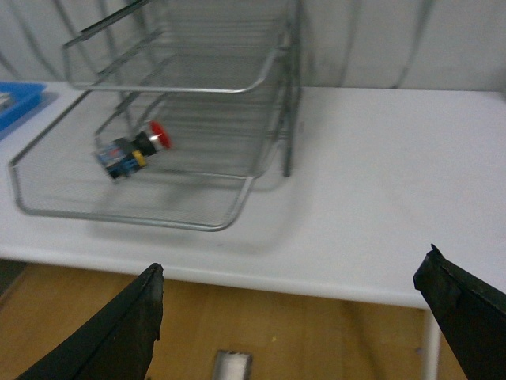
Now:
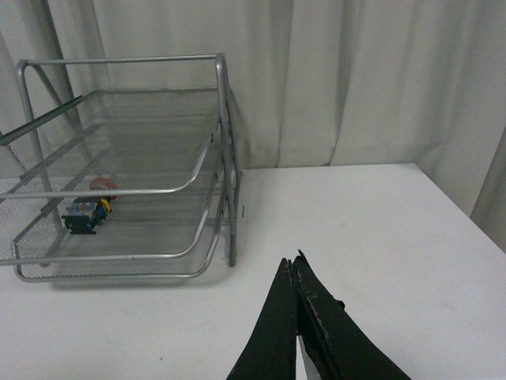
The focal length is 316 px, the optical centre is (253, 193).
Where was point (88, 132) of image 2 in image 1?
[155, 35]
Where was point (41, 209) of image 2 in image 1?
[116, 107]
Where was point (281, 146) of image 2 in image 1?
[347, 62]
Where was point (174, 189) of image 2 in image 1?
[240, 90]
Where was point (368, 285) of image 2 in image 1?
[422, 208]
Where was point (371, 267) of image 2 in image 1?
[428, 192]
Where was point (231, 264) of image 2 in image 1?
[286, 175]
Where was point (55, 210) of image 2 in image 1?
[127, 111]
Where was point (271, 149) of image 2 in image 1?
[336, 65]
